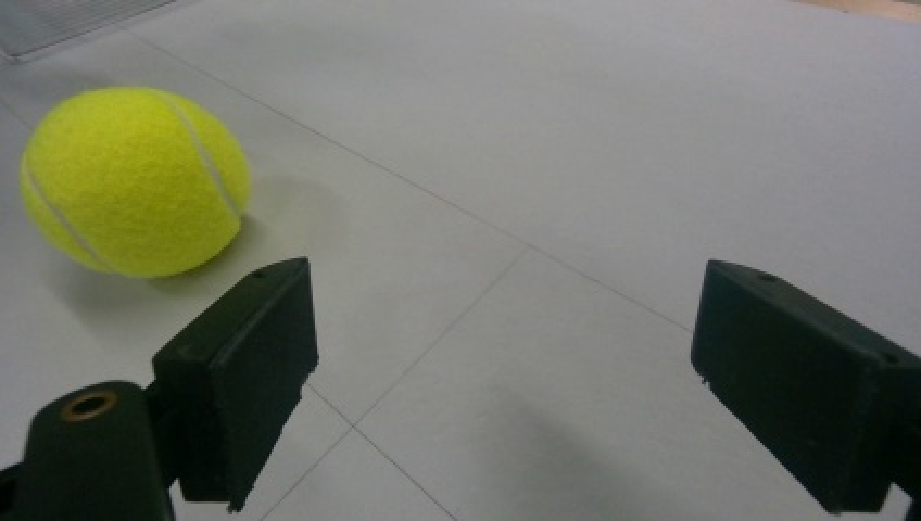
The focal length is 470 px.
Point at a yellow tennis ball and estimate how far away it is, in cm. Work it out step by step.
Pixel: (131, 181)
Edge pixels: (135, 87), (135, 276)
Span in pixels = 276 - 87 = 189 px
Actual span ≈ 6.2 cm
Depth = focal length × actual span / span in pixels = 470 × 6.2 / 189 = 15.4 cm
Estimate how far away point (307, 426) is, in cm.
14.4
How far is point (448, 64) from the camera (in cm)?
28.8
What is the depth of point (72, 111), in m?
0.14
